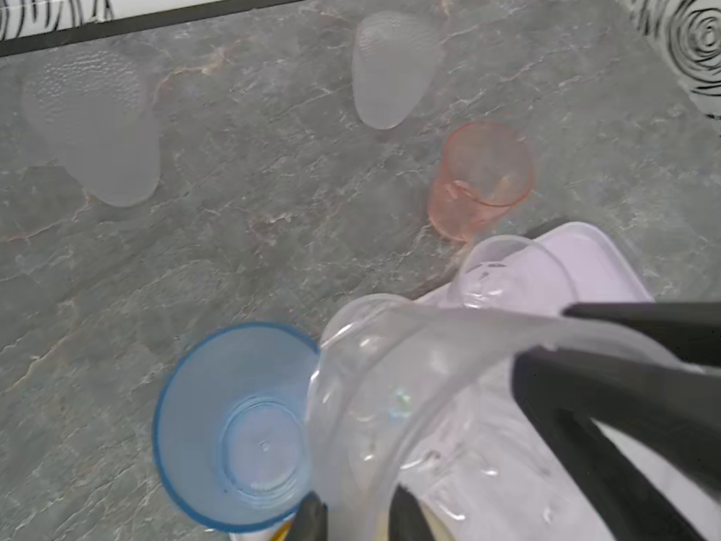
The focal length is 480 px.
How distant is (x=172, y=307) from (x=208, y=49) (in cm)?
24.6

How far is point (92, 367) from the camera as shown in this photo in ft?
1.15

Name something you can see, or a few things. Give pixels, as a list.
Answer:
- blue glass [234, 426]

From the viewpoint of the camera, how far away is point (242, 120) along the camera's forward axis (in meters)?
0.44

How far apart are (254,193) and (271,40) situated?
6.66 inches

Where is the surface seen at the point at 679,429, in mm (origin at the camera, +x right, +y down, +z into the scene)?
(54, 25, 84)

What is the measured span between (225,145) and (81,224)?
13.1cm

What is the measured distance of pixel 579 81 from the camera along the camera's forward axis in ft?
1.74

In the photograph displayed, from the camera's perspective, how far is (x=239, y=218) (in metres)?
0.41

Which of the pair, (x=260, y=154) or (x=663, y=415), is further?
(x=260, y=154)

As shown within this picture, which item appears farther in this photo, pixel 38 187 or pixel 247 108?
pixel 247 108

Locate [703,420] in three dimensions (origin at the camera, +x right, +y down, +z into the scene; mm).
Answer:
(55, 22, 79)

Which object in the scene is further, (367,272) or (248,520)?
(367,272)

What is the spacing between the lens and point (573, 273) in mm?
437

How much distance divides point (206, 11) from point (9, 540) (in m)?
0.45

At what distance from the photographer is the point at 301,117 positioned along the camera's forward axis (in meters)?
0.45

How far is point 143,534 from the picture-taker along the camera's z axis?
322 mm

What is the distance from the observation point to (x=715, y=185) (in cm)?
50.6
